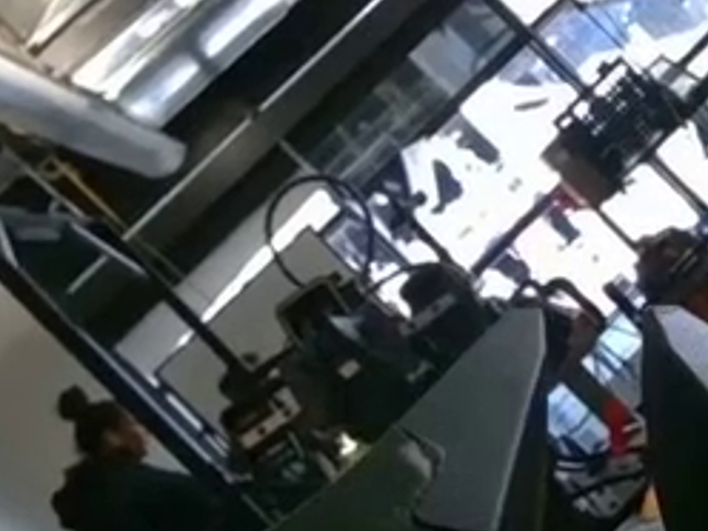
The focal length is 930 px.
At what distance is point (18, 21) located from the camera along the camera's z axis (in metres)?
3.531

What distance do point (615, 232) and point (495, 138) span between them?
2.397 feet

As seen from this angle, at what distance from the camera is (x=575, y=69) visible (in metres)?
4.268

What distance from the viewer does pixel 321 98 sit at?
4515 mm

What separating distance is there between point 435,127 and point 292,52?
30.24 inches

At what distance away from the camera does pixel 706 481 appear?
0.263ft

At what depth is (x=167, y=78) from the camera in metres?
4.032

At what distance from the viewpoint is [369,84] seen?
4458mm

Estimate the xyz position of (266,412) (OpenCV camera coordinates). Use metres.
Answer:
(-0.054, 0.096, 0.643)

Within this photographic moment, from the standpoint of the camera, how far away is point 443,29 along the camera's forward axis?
4360 mm

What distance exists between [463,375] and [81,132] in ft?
12.320

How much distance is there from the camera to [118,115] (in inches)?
150.49

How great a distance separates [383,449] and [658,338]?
0.126ft

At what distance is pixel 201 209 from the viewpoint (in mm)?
4625

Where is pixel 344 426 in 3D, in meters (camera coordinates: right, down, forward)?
(-0.004, 0.106, 0.635)

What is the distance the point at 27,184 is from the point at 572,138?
2442 millimetres

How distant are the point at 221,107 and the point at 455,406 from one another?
4621 mm

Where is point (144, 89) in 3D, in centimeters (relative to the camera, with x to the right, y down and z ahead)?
(-83.7, -72.5, 398.8)
